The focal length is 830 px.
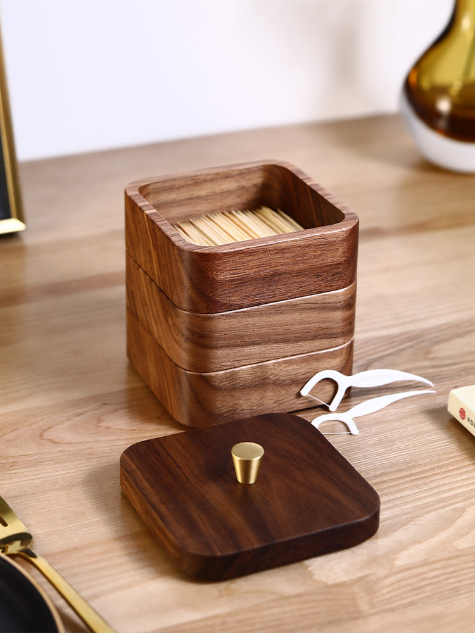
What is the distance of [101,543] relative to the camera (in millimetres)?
500

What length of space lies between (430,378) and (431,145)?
47 centimetres

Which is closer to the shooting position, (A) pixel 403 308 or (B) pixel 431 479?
(B) pixel 431 479

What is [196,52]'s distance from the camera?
1.12 metres

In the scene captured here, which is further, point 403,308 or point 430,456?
point 403,308

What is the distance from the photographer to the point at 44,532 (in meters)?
0.51

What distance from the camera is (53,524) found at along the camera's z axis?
1.69ft

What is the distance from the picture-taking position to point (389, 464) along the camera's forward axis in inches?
22.4

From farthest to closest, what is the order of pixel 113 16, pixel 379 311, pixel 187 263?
pixel 113 16 > pixel 379 311 > pixel 187 263

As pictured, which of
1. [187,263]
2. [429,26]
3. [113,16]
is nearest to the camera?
[187,263]

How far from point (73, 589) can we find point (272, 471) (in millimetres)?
137

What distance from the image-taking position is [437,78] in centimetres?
101

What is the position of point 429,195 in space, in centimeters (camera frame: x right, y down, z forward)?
(23, -15, 101)

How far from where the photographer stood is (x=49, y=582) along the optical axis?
47cm

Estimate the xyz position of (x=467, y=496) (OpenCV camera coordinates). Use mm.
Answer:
(149, 117, 539)

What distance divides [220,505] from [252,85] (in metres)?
0.81

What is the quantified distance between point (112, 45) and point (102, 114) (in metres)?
0.09

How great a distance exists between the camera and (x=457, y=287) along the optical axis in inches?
32.0

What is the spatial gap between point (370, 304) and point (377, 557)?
0.33 meters

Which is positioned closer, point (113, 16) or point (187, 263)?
point (187, 263)

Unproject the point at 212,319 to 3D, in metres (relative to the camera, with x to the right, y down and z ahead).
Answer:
(-0.02, 0.00, 0.55)

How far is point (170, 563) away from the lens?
48 centimetres

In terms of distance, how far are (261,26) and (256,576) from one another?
0.86 metres
